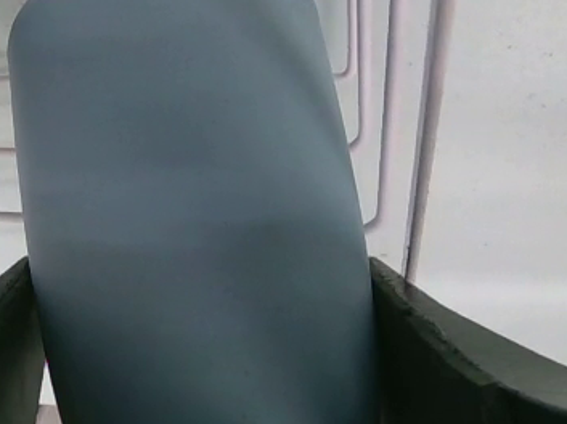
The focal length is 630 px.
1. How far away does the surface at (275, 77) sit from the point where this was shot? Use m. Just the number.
0.121
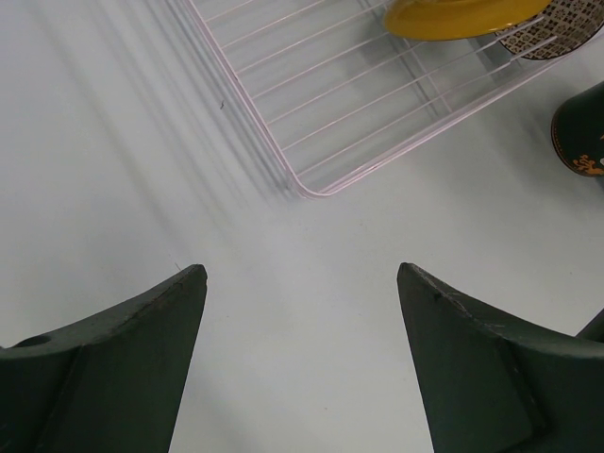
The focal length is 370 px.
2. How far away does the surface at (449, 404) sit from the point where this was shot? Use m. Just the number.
0.097
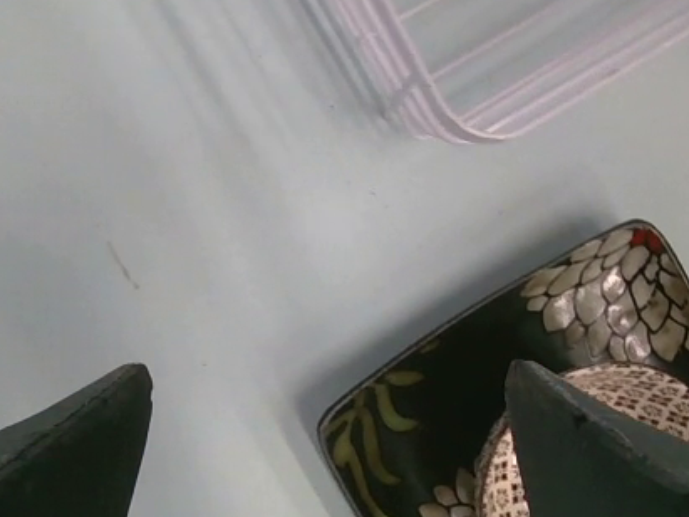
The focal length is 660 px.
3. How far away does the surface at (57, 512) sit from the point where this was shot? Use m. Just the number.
0.099
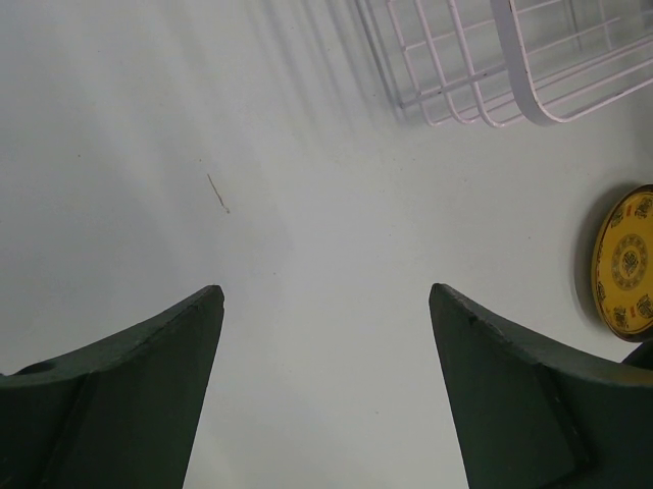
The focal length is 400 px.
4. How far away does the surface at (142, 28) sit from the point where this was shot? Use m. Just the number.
0.211
